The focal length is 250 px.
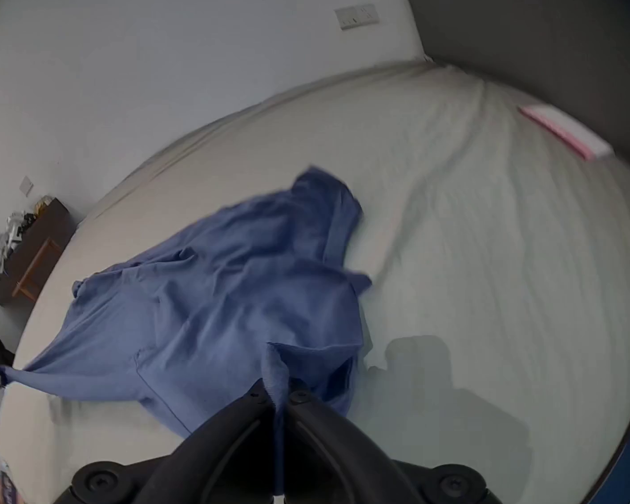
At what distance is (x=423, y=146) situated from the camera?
1.238 ft

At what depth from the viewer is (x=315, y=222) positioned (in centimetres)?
30.0

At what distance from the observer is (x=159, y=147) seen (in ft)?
3.458

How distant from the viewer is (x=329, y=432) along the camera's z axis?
64 mm

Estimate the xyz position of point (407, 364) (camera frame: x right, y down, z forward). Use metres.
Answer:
(0.077, 0.088, 0.183)

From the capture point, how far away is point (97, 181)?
1076 mm

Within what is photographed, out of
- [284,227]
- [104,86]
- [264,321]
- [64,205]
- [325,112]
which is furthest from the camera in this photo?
[64,205]

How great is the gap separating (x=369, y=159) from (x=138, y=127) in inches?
47.14

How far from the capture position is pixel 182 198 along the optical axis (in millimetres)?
553

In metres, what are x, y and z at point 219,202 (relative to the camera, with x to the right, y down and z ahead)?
(-0.183, -0.099, 0.460)

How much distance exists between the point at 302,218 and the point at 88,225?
1234 millimetres

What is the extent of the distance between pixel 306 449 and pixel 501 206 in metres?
0.319

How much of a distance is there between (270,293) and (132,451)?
0.836ft

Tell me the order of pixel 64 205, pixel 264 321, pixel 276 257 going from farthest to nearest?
pixel 64 205
pixel 276 257
pixel 264 321

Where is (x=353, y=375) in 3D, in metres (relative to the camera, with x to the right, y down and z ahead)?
(0.032, 0.094, 0.178)

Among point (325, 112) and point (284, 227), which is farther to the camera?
point (325, 112)

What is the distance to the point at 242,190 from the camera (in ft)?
1.500

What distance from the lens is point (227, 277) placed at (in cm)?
27.4

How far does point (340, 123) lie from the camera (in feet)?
1.744

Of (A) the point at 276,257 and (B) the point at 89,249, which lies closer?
(A) the point at 276,257

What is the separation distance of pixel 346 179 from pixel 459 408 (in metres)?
0.323

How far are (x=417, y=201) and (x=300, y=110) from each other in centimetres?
56.2

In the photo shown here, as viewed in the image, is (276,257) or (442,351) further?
(276,257)
